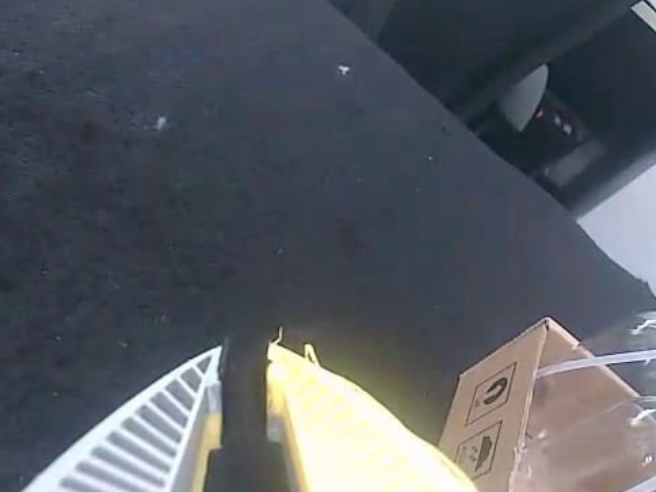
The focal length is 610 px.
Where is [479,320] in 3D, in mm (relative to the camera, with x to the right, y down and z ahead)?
(75, 37, 310)

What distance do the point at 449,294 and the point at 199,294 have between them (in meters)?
0.13

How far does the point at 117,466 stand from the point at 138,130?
191mm

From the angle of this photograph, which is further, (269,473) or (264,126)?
(264,126)

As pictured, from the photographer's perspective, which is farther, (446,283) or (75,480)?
(446,283)

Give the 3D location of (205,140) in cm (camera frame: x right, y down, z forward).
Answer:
(-5.5, -4.8, 27.4)

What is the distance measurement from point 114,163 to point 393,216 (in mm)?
143

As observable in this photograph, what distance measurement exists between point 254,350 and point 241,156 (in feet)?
0.32

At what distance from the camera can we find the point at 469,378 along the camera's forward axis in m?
0.27

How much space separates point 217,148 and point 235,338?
94 millimetres

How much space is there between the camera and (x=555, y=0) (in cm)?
54.8

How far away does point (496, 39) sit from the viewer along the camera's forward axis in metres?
0.59

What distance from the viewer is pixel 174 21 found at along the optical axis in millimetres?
312

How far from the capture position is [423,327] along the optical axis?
0.28 meters

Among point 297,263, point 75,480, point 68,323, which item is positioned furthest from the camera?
point 297,263

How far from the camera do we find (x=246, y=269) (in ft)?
0.80

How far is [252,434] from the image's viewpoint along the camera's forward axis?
0.21 m

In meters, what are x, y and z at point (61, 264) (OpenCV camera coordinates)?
(-0.089, 0.006, 0.202)

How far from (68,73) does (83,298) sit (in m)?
0.11

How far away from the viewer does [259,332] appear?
0.765 feet

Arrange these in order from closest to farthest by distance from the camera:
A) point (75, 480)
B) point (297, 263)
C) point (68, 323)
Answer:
point (75, 480)
point (68, 323)
point (297, 263)

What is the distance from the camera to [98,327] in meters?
0.20

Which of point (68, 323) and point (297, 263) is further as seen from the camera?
point (297, 263)
